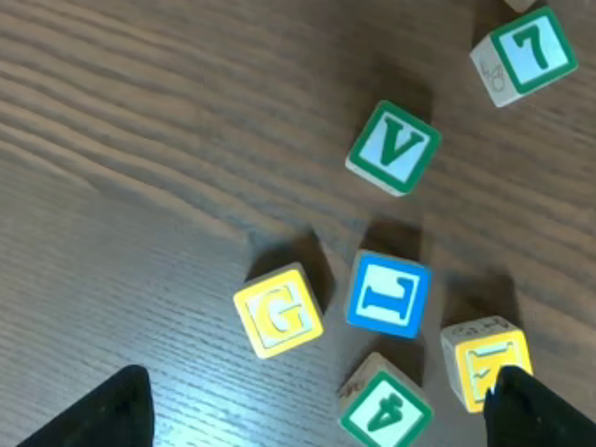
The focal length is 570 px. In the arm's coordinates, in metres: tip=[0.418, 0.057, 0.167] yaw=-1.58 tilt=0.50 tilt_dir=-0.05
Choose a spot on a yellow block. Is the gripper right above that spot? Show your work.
Yellow block: at (279, 311)
Going straight down, the gripper lands at: (306, 294)
Gap right in the image ≈ -0.011 m
Gap up in the image ≈ -0.007 m
Image right, in the arm's axes = (cos(yaw), sin(yaw)) = (cos(-1.58), sin(-1.58)) = (-0.009, -1.000)
Image up, in the arm's axes = (-sin(yaw), cos(yaw)) = (1.000, -0.009)
Move = gap right × image right + gap up × image up = -0.011 × (-0.009, -1.000) + (-0.007) × (1.000, -0.009) = (-0.007, 0.011) m
Target = tip + move = (0.418, 0.057) + (-0.007, 0.011) = (0.411, 0.068) m
Distance to move = √((-0.007)² + 0.011²) = 0.013 m
Lined up (within 0.02 m)? 0.013 < 0.02, so yes
